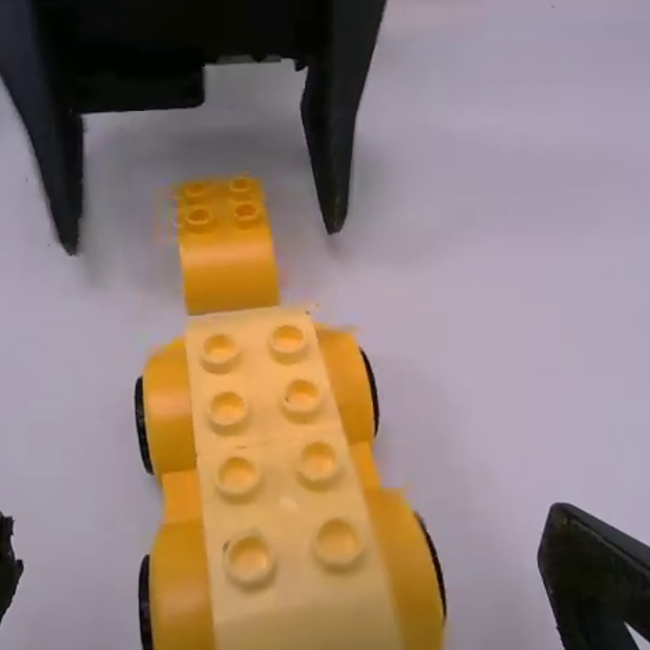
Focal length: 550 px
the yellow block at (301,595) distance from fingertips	1 centimetre
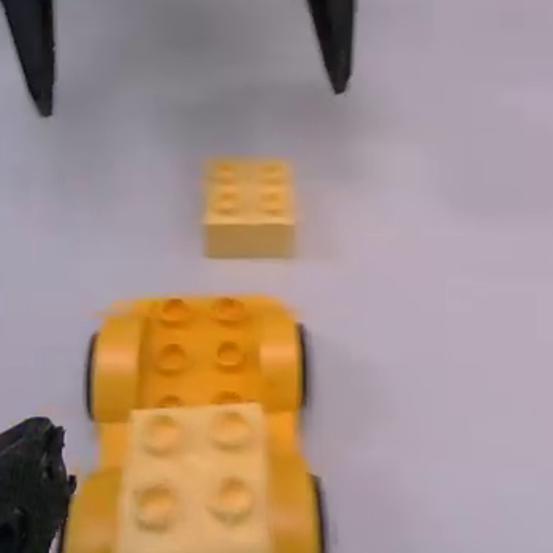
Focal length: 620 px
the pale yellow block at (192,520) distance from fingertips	6 centimetres
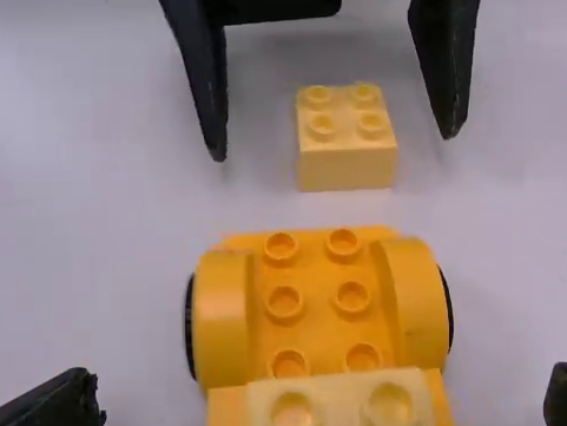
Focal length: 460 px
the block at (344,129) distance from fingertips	9 centimetres
